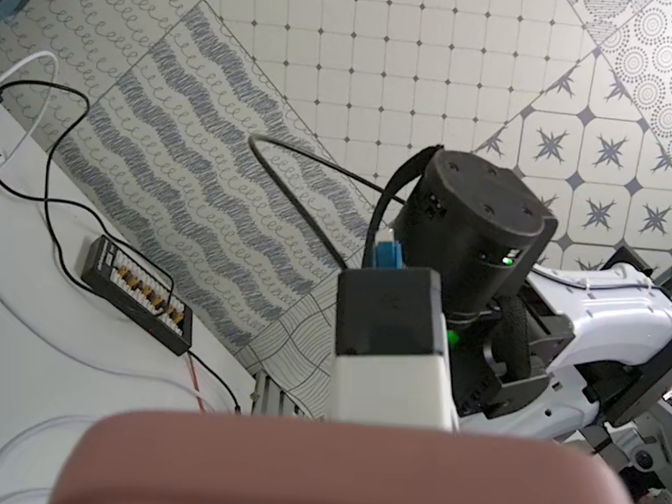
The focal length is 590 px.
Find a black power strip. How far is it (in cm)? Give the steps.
Pixel: (114, 273)
Opposite edges: (88, 253), (192, 336)
Apparent size = √((192 − 88)² + (336 − 253)²) = 133 px
Physical size ≈ 14.1 cm
Depth = focal length × physical size ÷ apparent size = 590 × 14.1 ÷ 133 = 62.5 cm
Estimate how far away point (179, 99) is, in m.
0.72
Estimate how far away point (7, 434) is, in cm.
40.4
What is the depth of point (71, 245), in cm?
60.6
